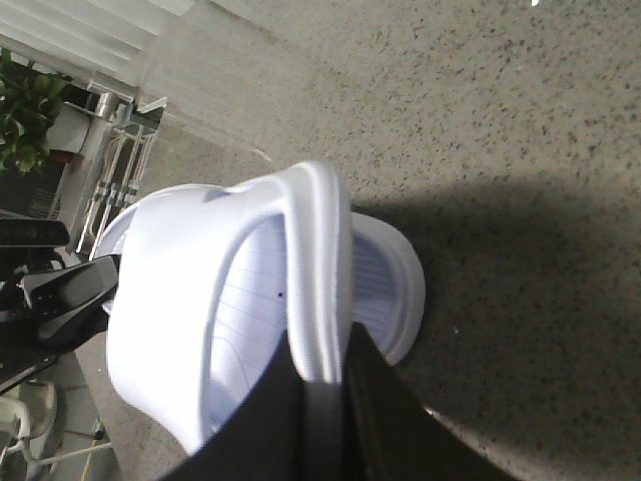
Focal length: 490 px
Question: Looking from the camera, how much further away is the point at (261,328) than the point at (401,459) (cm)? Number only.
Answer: 10.7

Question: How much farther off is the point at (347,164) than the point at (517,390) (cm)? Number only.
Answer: 14.3

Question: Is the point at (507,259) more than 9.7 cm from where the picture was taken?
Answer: yes

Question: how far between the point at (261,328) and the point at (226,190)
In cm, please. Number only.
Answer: 4.9

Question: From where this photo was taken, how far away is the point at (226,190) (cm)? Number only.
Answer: 16.7

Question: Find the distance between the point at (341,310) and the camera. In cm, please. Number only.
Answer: 9.8

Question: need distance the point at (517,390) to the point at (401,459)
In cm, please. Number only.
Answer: 14.5

